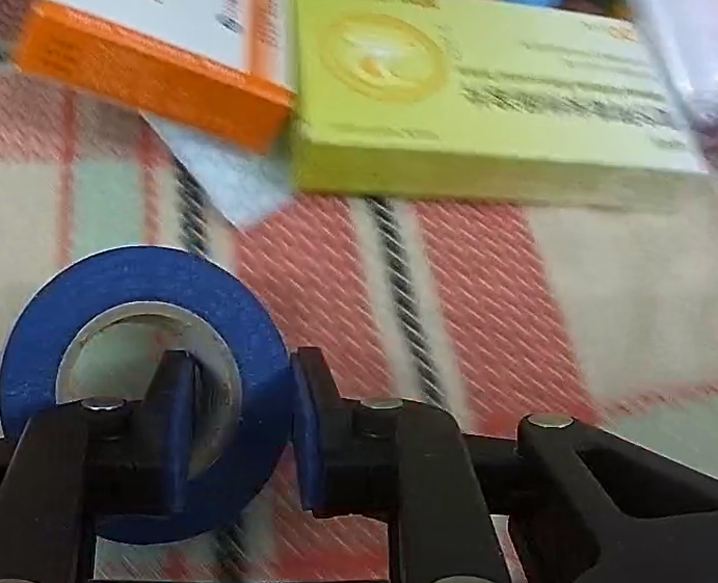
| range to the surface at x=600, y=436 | 4 in. |
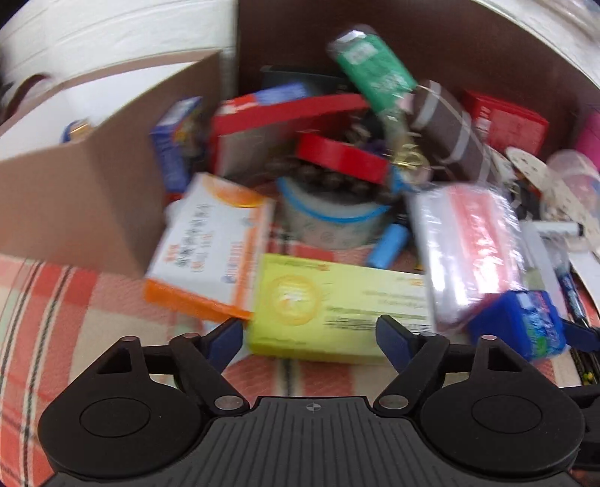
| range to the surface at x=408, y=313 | 7 in. |
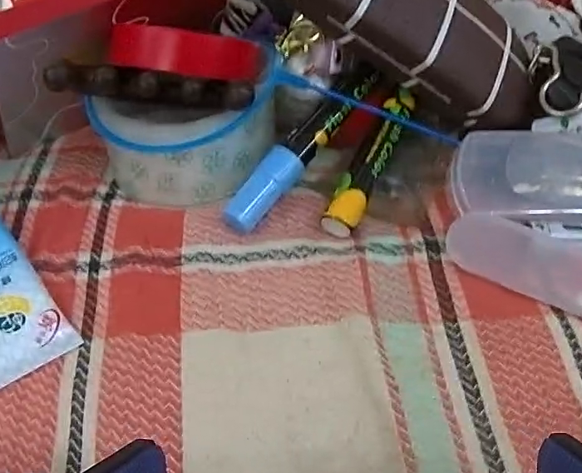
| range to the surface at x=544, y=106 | 11 in. |
